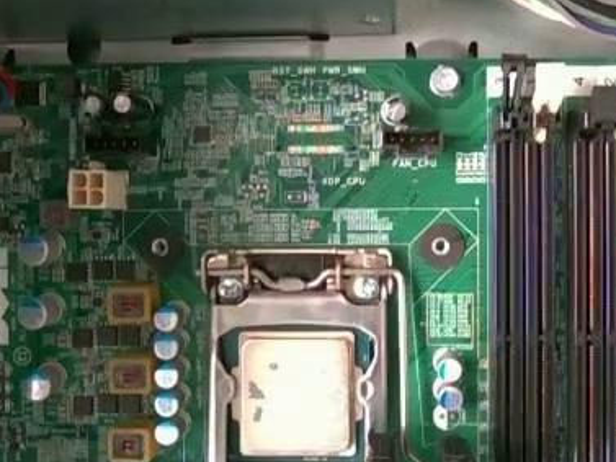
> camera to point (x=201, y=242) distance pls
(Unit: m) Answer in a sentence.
Seen from the camera, point (x=201, y=242) lies at a depth of 0.178 meters.
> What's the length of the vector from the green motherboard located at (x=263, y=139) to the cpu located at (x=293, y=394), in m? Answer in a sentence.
The 3D distance between the green motherboard located at (x=263, y=139) and the cpu located at (x=293, y=394) comes to 0.067 meters.
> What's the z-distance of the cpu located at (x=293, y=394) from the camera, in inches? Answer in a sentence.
Seen from the camera, the cpu located at (x=293, y=394) lies at a depth of 6.7 inches.
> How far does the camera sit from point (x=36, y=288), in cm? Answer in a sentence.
From the lens, point (x=36, y=288) is about 18.5 centimeters away.
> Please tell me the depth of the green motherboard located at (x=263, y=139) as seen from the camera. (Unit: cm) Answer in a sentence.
The z-distance from the camera to the green motherboard located at (x=263, y=139) is 17.4 centimeters.
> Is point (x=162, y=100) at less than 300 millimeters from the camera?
Yes
